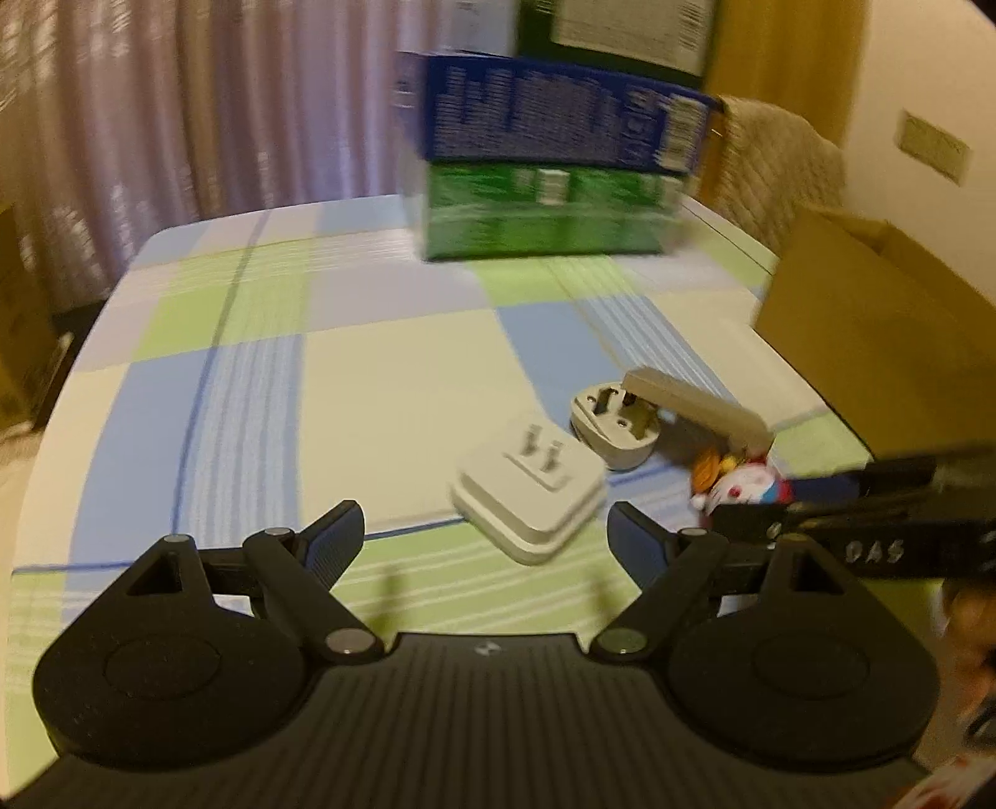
The distance from the white adapter located at (530, 489) to the grey plug located at (614, 429) is 6.7 cm.
Relative to the camera, the counter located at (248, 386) sits at a depth of 27.4 cm.
Of the two, the white adapter and the cardboard box, the one nearest the camera is the white adapter.
The true width of the white adapter is 6.1 cm.
